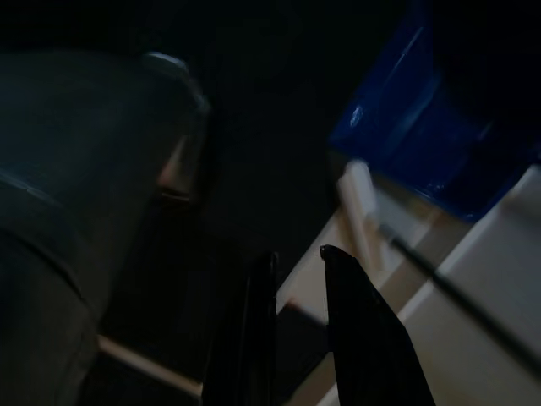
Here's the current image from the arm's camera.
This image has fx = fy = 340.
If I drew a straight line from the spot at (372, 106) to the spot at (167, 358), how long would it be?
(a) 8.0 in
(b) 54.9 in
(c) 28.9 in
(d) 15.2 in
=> (c)
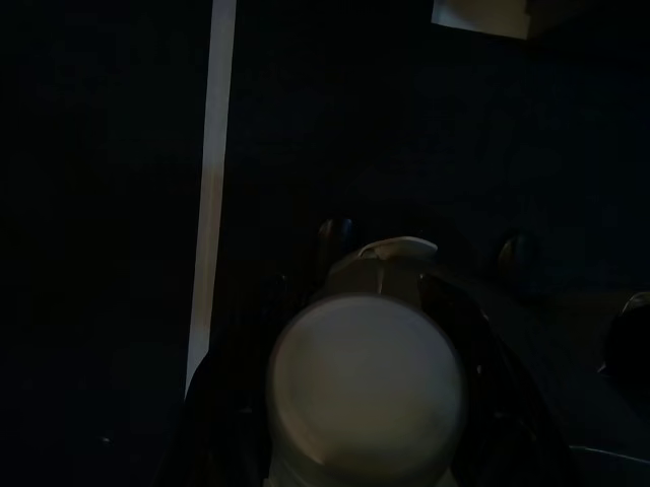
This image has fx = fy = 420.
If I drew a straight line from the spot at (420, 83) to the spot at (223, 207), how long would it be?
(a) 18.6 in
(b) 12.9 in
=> (b)
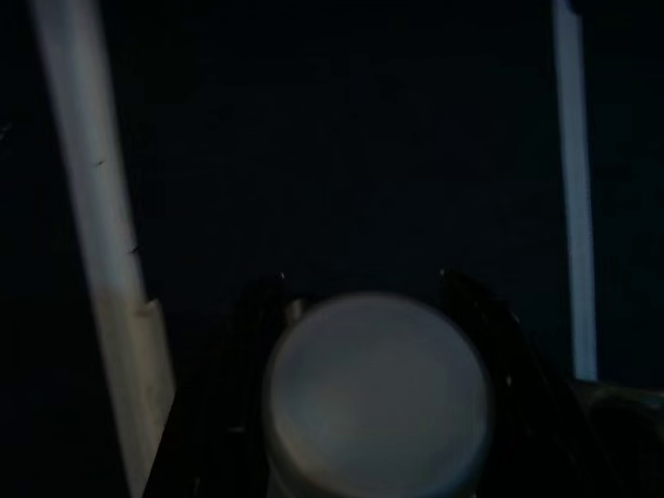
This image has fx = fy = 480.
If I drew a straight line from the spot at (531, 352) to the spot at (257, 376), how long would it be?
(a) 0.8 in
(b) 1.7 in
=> (b)
